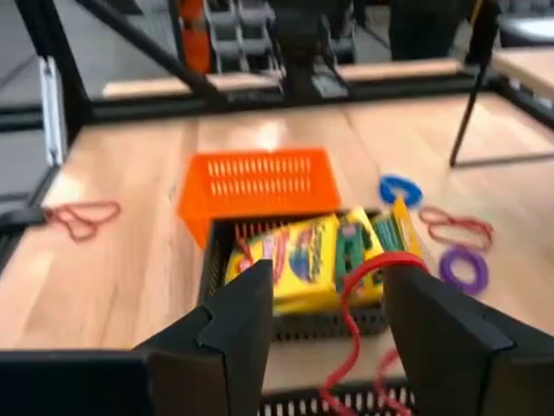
Input: To center the gripper on the orange tray @ (x=247, y=184), go left or right? Use a full sentence.
Output: Aligning the TCP with the orange tray @ (x=247, y=184) requires a shift to the left.
Input: Going 30 cm along the direction the fingers point: short of the adjoining black tray @ (x=311, y=325) still? True or false?
Output: False.
Input: How far past the fingertips, in the pointing direction, is the orange tray @ (x=247, y=184)? Round it. Use a full sentence.
Output: Ignoring sideways offset, the orange tray @ (x=247, y=184) is ahead of the fingertips along the approach axis by 33 cm.
